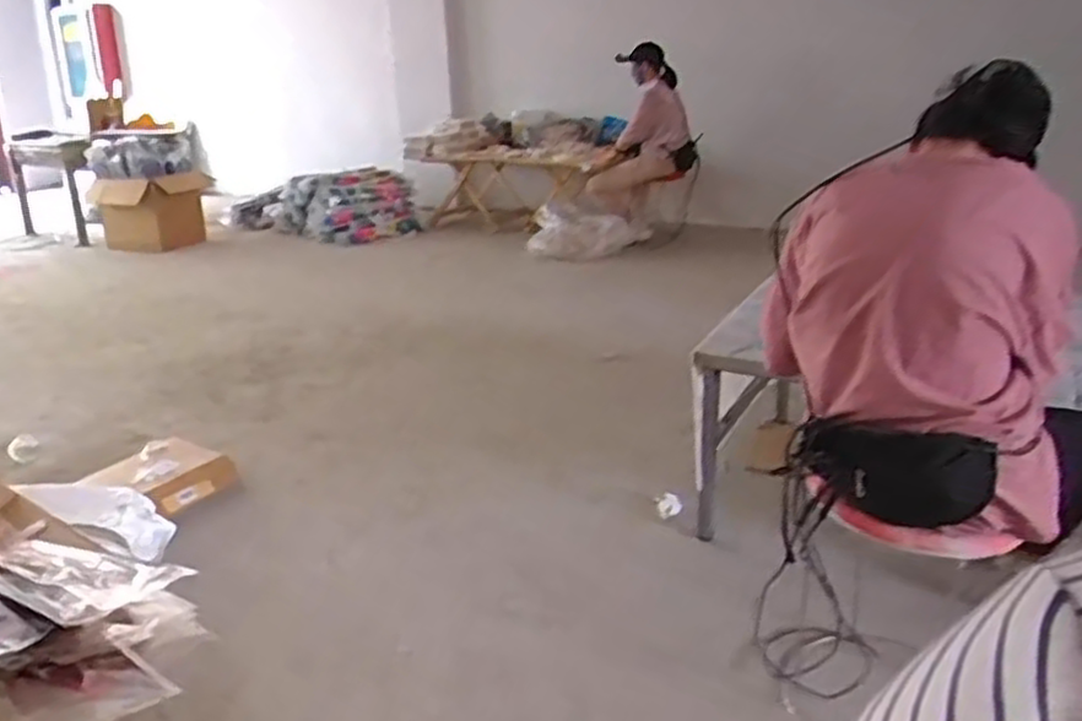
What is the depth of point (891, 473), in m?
1.06
